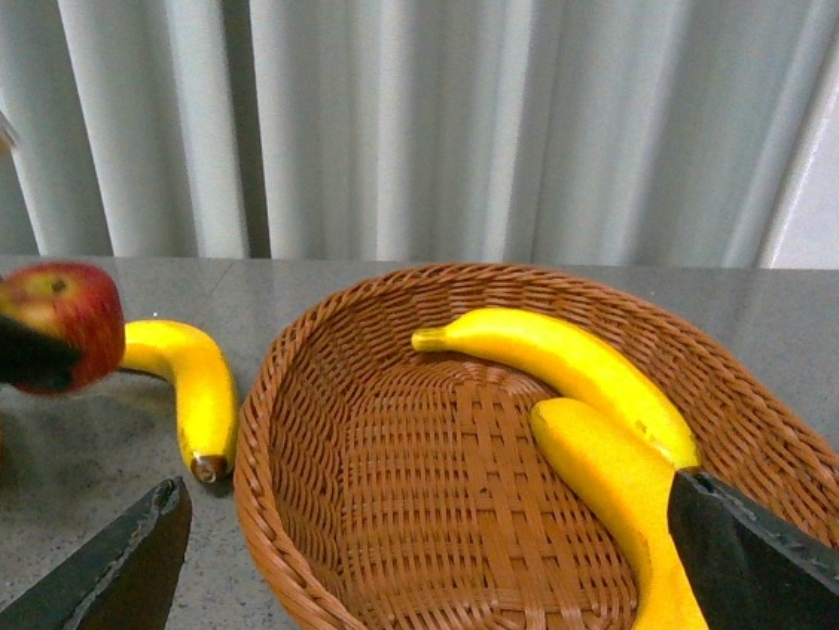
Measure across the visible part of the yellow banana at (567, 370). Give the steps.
Physical size ≈ 15.8 cm
Opposite edges: (457, 320), (687, 424)
Size in pixels = √((687 − 457)² + (424 − 320)²) = 252 px
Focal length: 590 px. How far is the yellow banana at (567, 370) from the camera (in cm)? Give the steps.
Depth = focal length × physical size / size in pixels = 590 × 15.8 / 252 = 37.0 cm
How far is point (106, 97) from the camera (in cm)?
57.1
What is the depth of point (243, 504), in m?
0.23
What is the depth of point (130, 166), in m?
0.61
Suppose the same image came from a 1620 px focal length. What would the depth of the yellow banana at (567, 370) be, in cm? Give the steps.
Depth = focal length × physical size / size in pixels = 1620 × 15.8 / 252 = 101.6 cm
